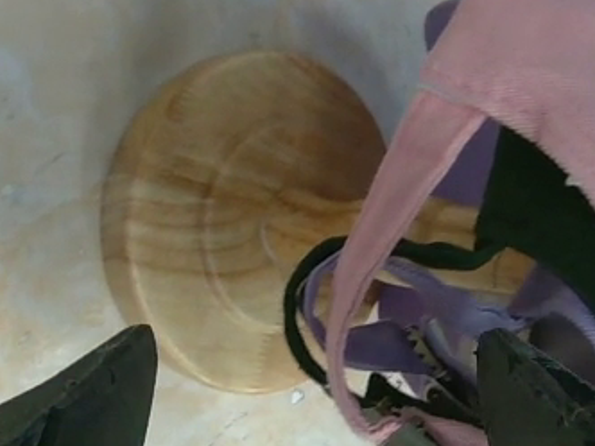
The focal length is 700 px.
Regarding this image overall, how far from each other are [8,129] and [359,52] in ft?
0.599

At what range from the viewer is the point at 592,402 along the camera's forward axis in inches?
3.87

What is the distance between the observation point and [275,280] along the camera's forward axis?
30.3 cm

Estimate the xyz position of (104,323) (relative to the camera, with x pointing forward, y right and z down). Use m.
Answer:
(0.282, -0.078, 0.041)

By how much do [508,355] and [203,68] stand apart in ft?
0.648

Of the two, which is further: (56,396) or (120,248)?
(120,248)

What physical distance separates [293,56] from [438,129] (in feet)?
0.549

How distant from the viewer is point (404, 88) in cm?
38.7

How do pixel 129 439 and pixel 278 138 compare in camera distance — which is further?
pixel 278 138

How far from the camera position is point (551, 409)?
0.100 meters

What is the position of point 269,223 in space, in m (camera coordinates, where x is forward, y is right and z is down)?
(0.297, -0.012, 0.000)

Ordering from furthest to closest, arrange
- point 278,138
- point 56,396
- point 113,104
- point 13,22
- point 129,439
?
point 278,138
point 113,104
point 13,22
point 129,439
point 56,396

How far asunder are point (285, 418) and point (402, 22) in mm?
219

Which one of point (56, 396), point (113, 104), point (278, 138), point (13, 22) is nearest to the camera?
point (56, 396)

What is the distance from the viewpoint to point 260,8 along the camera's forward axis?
32.0 cm

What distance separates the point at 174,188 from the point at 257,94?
0.056m

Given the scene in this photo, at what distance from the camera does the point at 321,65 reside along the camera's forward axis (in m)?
0.321

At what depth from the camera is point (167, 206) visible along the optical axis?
0.893ft

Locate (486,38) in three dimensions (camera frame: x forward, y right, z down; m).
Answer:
(0.157, 0.042, -0.041)

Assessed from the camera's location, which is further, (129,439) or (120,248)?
(120,248)

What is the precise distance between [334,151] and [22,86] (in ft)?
0.445

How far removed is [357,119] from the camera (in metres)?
0.336

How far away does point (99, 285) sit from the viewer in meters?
0.280
